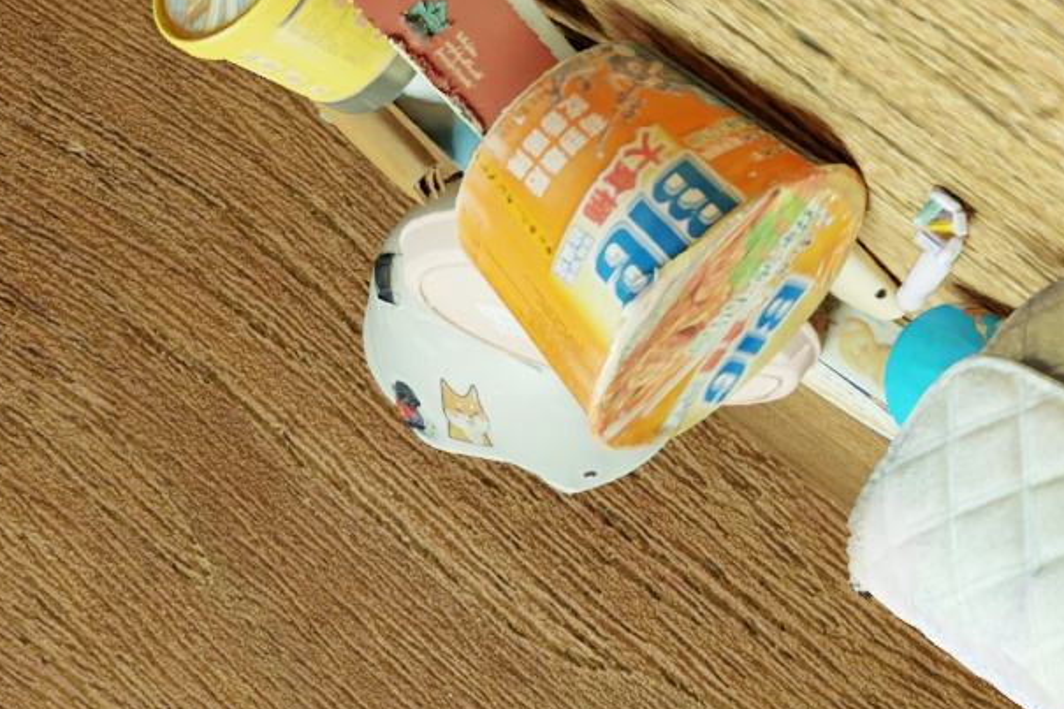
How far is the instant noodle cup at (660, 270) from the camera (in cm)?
67.0
